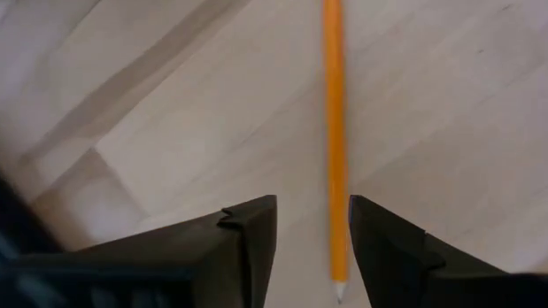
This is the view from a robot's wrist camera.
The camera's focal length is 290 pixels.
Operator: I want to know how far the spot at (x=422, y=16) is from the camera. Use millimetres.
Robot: That's 111 millimetres.
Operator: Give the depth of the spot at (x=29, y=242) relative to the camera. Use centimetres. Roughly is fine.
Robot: Looks like 14 centimetres.
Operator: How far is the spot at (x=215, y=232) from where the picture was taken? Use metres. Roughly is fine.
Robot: Estimated at 0.07 metres.
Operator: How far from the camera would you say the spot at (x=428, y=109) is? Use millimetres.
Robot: Maybe 115 millimetres.
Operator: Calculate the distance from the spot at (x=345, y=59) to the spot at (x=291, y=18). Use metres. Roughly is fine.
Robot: About 0.03 metres.
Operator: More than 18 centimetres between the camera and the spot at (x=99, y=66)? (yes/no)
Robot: No
